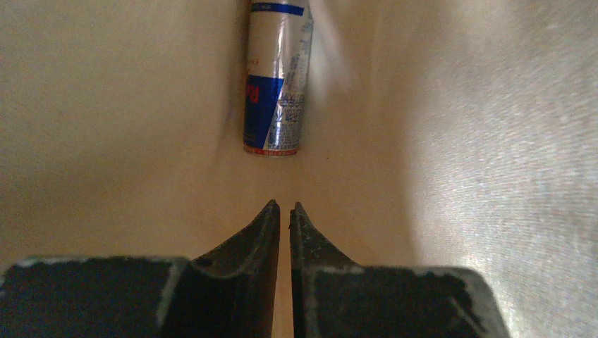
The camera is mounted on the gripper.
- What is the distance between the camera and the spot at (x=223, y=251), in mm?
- It's about 85mm away.
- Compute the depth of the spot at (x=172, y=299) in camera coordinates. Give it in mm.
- Around 35mm.
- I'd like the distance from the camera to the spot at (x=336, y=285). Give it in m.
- Close to 0.032m.
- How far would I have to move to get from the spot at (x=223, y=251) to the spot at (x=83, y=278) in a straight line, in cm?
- They're about 5.3cm apart.
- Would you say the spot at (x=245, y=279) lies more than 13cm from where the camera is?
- No.
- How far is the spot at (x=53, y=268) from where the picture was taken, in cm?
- It's roughly 3.4cm from the lens.
